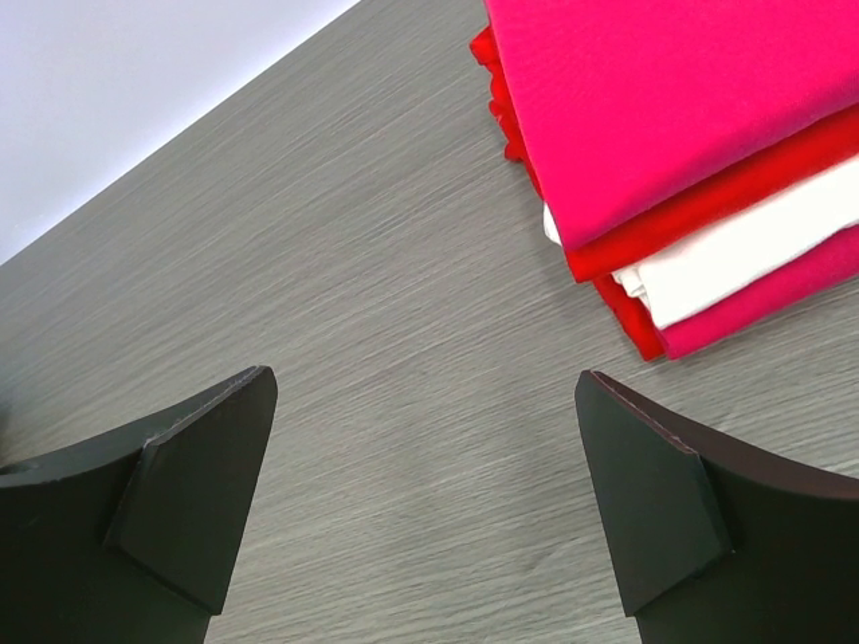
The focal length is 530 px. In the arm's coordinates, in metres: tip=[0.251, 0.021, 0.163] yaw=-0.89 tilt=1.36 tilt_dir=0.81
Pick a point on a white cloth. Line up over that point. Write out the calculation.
White cloth: pixel (681, 281)
Spot straight below the gripper: (573, 470)
Offset right in the image ~ 0.070 m
Offset up in the image ~ 0.061 m
Image right, in the arm's axes = (cos(yaw), sin(yaw)) = (cos(-0.89), sin(-0.89)) = (0.629, -0.777)
Image up, in the arm's axes = (-sin(yaw), cos(yaw)) = (0.777, 0.629)
Move = offset right * image right + offset up * image up = 0.070 * (0.629, -0.777) + 0.061 * (0.777, 0.629) = (0.091, -0.016) m
Target = tip + move = (0.251, 0.021) + (0.091, -0.016) = (0.342, 0.005) m
Length of the move = sqrt(0.091**2 + (-0.016)**2) = 0.092 m
Lined up before moving (within 0.02 m)? 0.092 >= 0.02, so no
